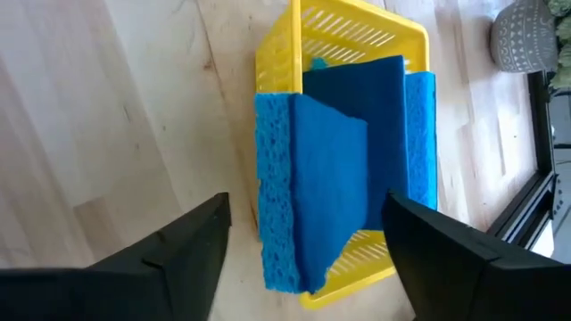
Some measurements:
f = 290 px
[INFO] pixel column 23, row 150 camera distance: 4.9in.
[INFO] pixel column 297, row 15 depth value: 5.5in.
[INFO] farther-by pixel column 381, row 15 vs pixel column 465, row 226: 3.7in.
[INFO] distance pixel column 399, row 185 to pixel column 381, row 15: 3.9in.
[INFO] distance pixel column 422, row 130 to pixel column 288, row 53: 3.6in.
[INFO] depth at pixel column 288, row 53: 5.7in.
